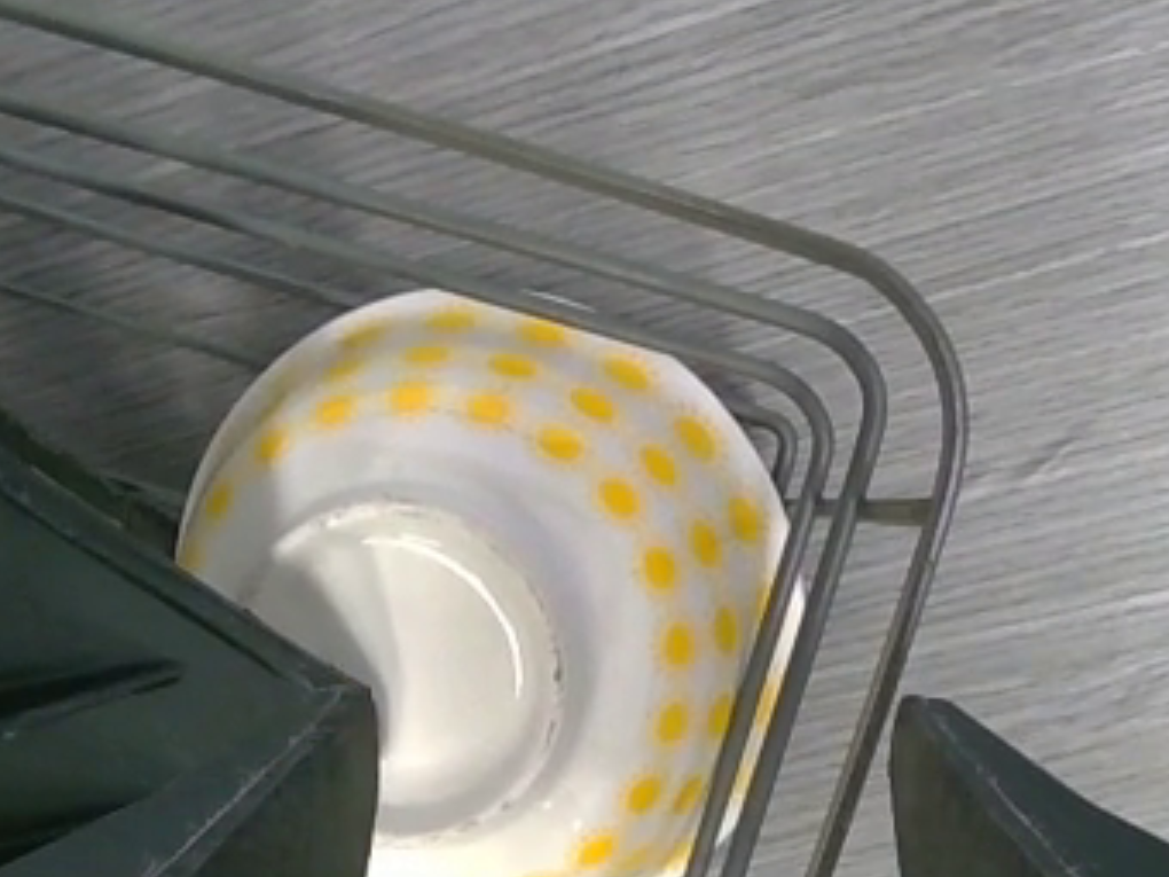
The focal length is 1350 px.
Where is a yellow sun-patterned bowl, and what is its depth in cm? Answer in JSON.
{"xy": [496, 514], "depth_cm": 19.9}
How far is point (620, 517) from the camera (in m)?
0.207
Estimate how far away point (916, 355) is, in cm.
26.6
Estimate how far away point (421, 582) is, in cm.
20.0
